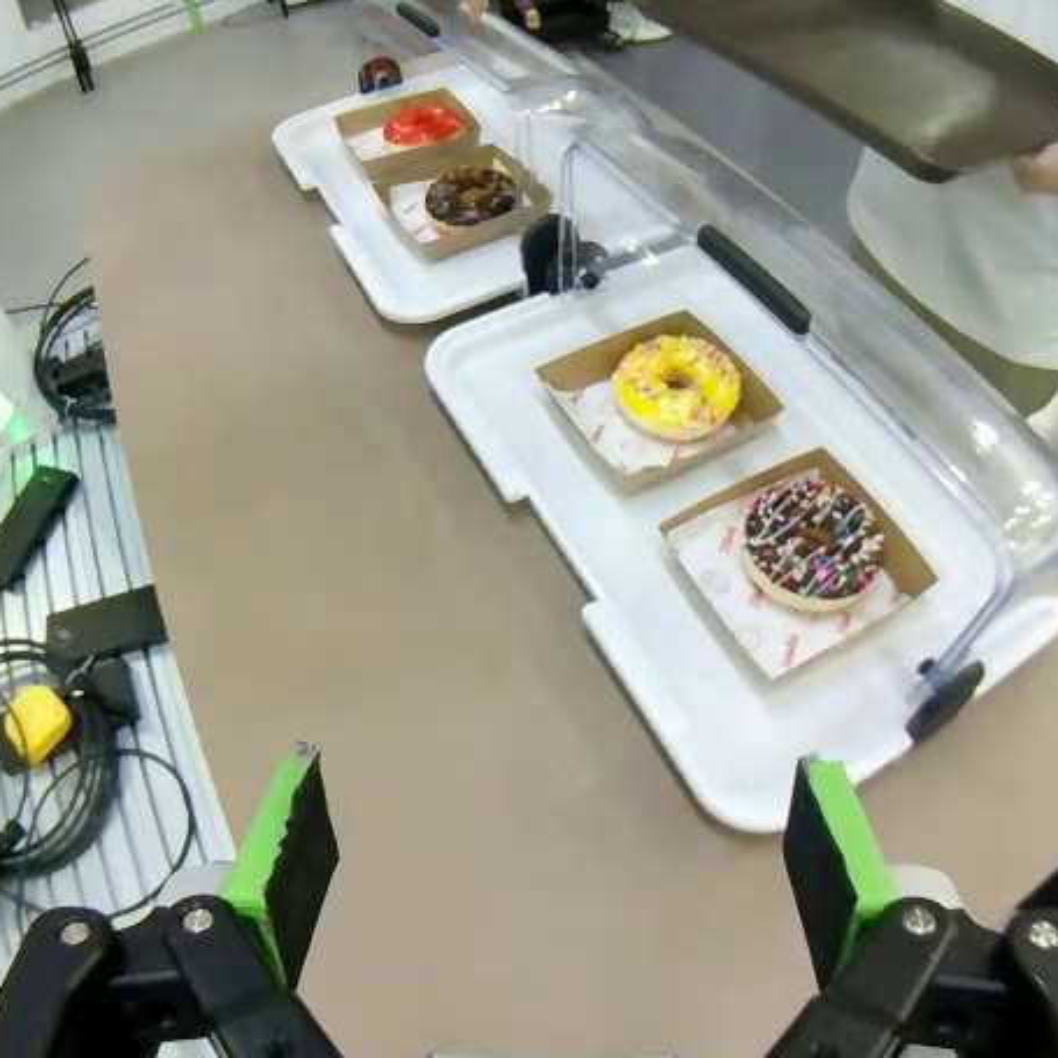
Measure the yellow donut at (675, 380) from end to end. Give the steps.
Actual size ≈ 9.3 cm
Edges: (615, 388), (740, 388)
Apparent size = 740 - 615 = 125 px
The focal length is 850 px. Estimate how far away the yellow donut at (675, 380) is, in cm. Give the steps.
Depth = focal length · actual size / apparent size = 850 · 9.3 / 125 = 63.2 cm
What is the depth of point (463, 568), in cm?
57.5
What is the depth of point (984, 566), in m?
0.531
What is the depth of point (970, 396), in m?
0.385
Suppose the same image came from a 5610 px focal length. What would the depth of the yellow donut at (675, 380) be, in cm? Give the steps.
Depth = focal length · actual size / apparent size = 5610 · 9.3 / 125 = 417.4 cm
